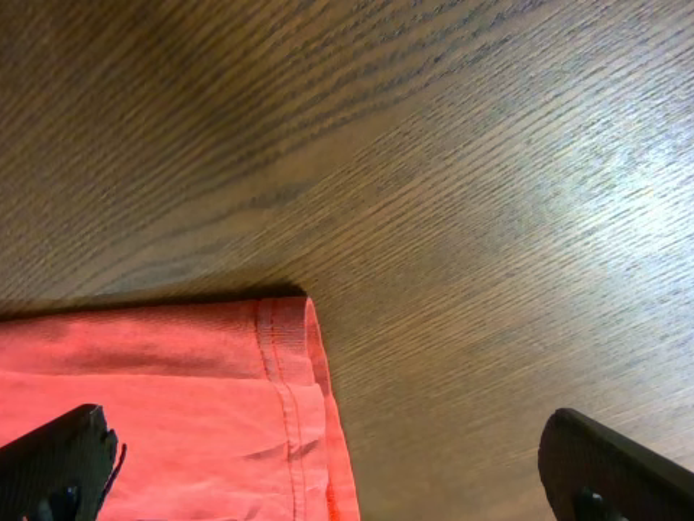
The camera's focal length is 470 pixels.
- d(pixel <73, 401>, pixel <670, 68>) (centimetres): 26.2
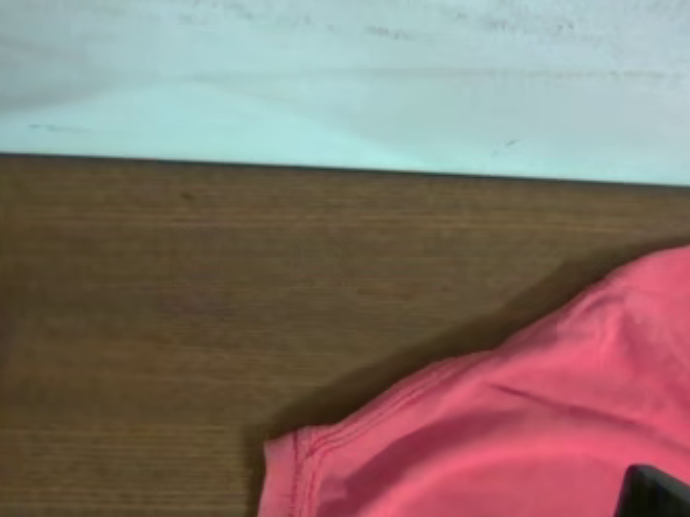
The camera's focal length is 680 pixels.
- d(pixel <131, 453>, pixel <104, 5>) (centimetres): 16.8
